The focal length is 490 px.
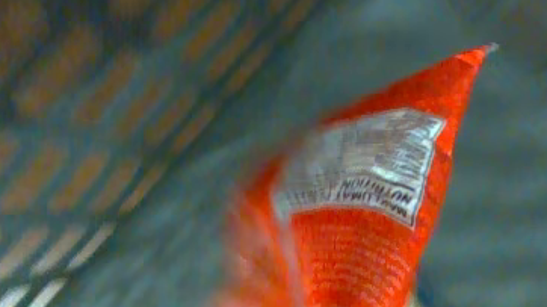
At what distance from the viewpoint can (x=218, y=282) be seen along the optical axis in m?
0.243

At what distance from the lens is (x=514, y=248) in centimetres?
22.8

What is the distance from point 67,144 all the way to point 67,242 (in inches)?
2.35

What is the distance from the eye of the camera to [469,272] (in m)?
0.231

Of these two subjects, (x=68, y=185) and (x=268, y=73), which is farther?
(x=268, y=73)

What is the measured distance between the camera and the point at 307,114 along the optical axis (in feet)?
0.817

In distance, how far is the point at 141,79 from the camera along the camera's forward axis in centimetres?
17.8

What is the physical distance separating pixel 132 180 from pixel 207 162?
0.042 metres

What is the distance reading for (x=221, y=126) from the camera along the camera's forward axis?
0.250m

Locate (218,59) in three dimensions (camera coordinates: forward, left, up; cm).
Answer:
(21.0, 2.2, 3.8)

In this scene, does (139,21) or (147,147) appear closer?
(139,21)

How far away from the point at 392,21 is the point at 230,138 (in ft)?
0.325

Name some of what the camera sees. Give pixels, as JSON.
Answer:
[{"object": "orange-red snack packet", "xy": [360, 227]}]

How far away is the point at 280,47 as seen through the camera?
0.244 meters

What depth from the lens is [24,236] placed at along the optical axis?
0.619ft

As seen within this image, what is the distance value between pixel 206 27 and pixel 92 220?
9.4cm

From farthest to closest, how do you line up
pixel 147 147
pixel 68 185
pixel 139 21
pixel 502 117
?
pixel 502 117, pixel 147 147, pixel 68 185, pixel 139 21

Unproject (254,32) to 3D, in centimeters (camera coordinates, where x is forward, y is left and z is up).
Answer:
(21.5, 0.7, 5.1)
